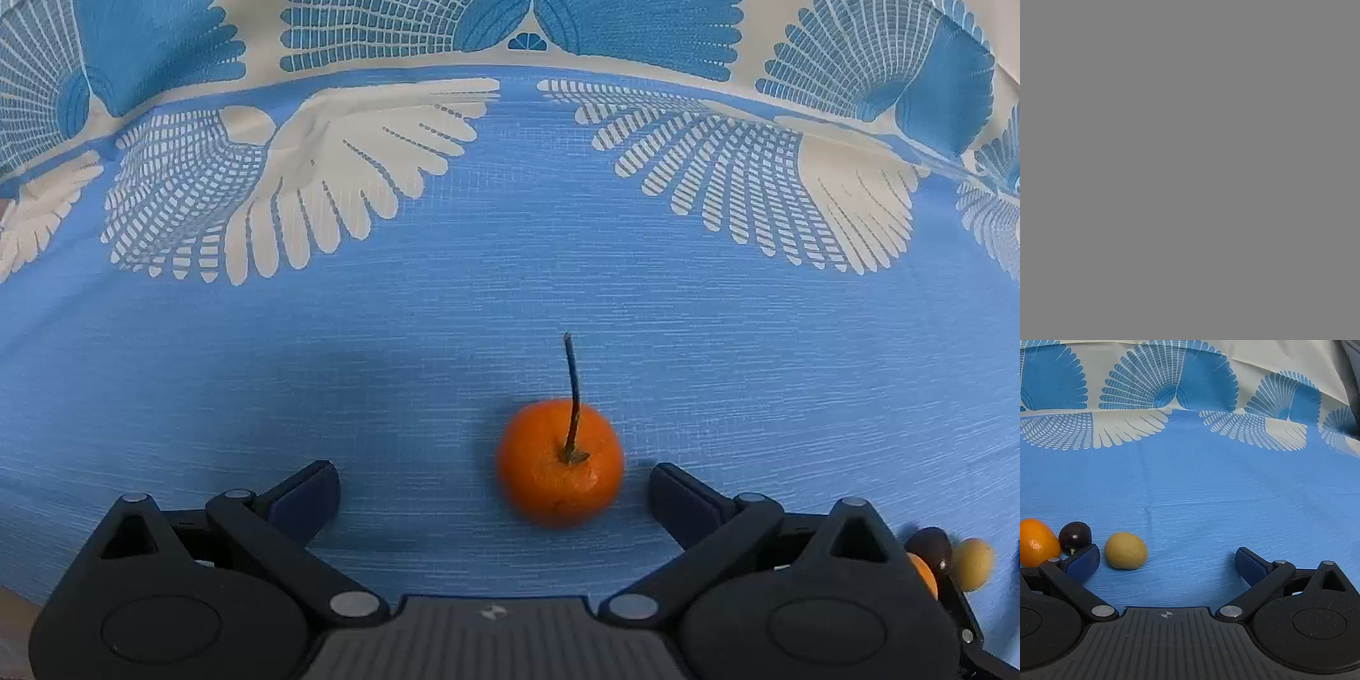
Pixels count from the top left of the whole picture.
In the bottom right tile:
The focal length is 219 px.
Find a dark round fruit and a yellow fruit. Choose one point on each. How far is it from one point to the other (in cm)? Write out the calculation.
Dark round fruit: at (1075, 536), depth: about 12.6 cm
Yellow fruit: at (1126, 550), depth: about 13.2 cm
Gap across the image: about 3.3 cm
Depth gap = 13.2 - 12.6 = 0.6 cm
Straight-line distance = sqrt(gap across the image^2 + depth gap^2) = sqrt(3.3^2 + 0.6^2) = 3.4 cm
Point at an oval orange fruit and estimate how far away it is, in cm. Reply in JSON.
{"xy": [1035, 543], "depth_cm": 11.5}
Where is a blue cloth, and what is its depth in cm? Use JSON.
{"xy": [1228, 506], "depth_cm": 19.7}
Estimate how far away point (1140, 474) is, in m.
0.222
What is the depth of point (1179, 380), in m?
0.364
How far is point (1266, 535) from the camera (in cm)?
17.0
